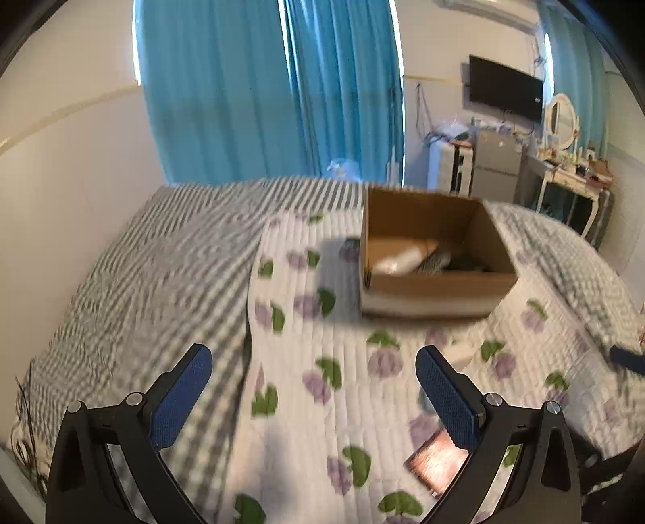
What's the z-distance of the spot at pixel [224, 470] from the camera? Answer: roughly 5.7in
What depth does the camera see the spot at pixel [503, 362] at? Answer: roughly 10.5in
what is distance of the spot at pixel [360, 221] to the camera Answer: roughly 20.1in
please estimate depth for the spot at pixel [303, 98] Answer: roughly 71.0in
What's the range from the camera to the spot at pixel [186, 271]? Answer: roughly 13.4in
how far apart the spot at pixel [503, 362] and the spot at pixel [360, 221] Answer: roughly 15.2in
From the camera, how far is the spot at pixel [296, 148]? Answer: roughly 80.3in
